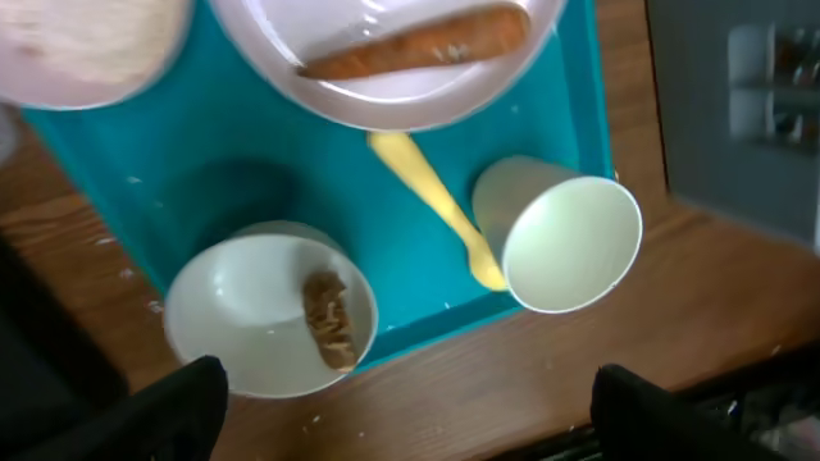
Carrying the teal tray at x=206, y=159 to the cup at x=559, y=219 means a horizontal move to the right in the frame.
In image terms, the vertical direction the bowl at x=235, y=313 must move to reach the teal tray at x=206, y=159 is up.
Toward the bowl at x=235, y=313, the cup at x=559, y=219 must move in the image in this vertical direction: down.
Direction to move the gripper sideways, away from the bowl at x=235, y=313: right.
